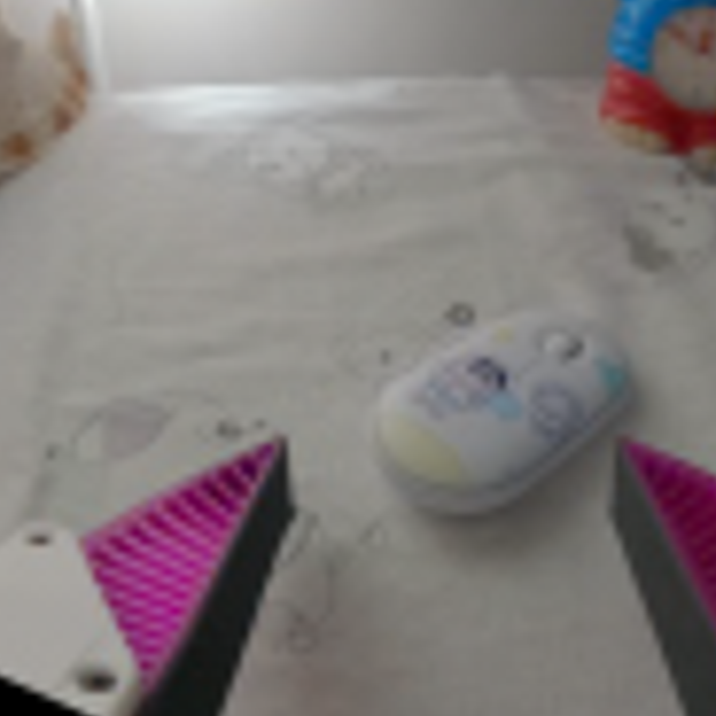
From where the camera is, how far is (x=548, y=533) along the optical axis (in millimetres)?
211

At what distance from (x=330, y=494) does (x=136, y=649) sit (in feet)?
0.467

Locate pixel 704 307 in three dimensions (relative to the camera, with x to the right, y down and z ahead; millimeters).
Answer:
(152, -17, 275)

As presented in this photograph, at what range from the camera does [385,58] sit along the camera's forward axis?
676 millimetres

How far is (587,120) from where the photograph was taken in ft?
1.298

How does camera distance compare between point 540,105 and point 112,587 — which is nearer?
point 112,587

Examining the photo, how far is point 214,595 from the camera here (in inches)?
4.17

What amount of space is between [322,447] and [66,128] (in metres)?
0.313

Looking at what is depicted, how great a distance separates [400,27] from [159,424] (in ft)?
1.825

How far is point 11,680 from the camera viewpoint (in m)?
0.073

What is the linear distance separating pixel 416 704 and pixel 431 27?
649 millimetres

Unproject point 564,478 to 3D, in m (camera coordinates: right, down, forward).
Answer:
(0.069, 0.044, 0.226)

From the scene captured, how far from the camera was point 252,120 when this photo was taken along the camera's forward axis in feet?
1.353

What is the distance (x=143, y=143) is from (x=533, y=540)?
1.067 feet

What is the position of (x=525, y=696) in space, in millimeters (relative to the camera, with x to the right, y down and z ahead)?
(42, 100, 174)

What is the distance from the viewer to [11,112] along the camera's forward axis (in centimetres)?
37.4

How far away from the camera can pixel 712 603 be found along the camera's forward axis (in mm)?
89

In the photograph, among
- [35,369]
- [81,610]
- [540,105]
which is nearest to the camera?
[81,610]

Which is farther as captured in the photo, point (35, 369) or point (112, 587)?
point (35, 369)

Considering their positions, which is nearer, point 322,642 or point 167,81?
point 322,642

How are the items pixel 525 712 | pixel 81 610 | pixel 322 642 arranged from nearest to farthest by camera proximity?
pixel 81 610 < pixel 525 712 < pixel 322 642

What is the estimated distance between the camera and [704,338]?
0.263 meters

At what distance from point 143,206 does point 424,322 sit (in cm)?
17.0
